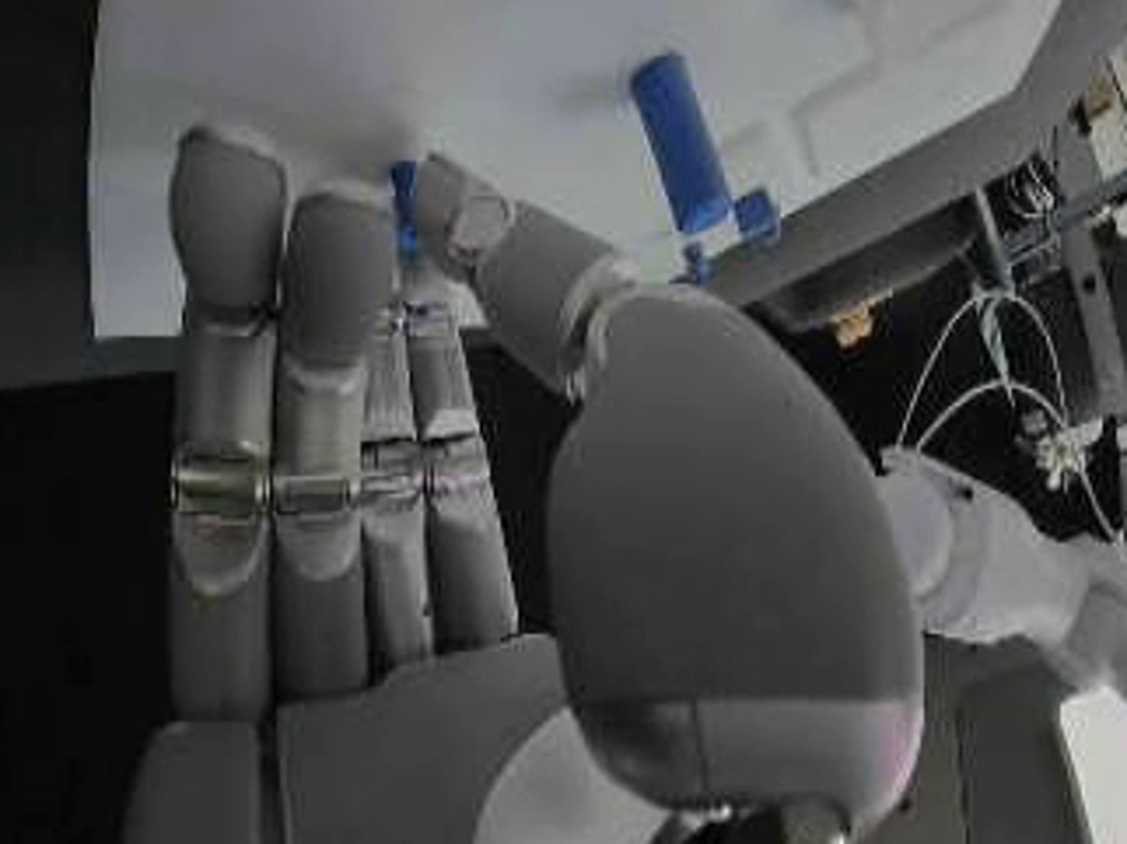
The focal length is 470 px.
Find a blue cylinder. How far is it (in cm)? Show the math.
Position in the image: (687, 162)
Opposite edges: (654, 62), (709, 228)
Size in the image = √((709 − 654)² + (228 − 62)²) = 175 px
True size ≈ 4.1 cm
Depth = focal length × true size / size in the image = 470 × 4.1 / 175 = 11.0 cm
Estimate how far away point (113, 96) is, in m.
0.073
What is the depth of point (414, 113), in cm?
12.2
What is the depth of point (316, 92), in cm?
10.1
